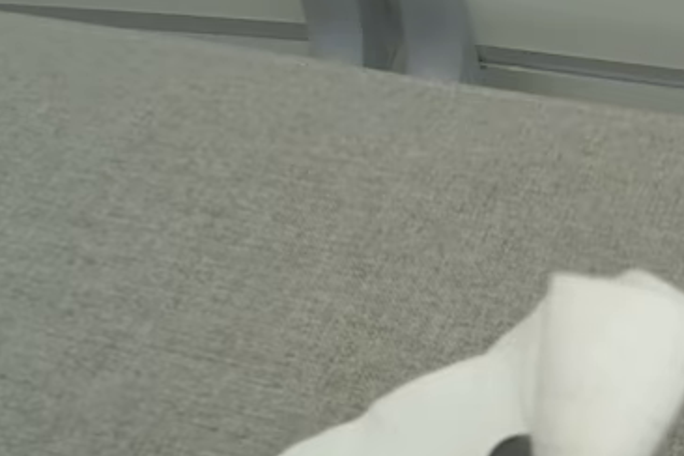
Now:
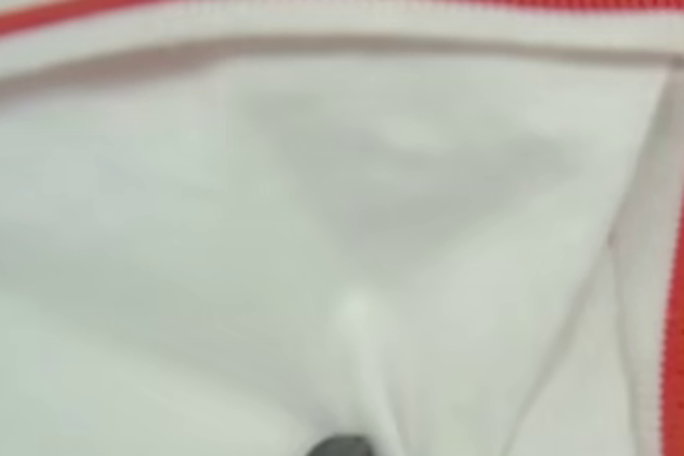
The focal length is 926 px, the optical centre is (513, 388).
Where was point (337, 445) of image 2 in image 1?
moved
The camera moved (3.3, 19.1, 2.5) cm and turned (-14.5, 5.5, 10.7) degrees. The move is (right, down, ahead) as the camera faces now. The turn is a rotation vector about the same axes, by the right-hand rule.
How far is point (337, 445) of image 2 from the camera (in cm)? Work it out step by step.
Match in image 1: it moved, so can't triangulate
Depth by eye ≈ 9.6 cm
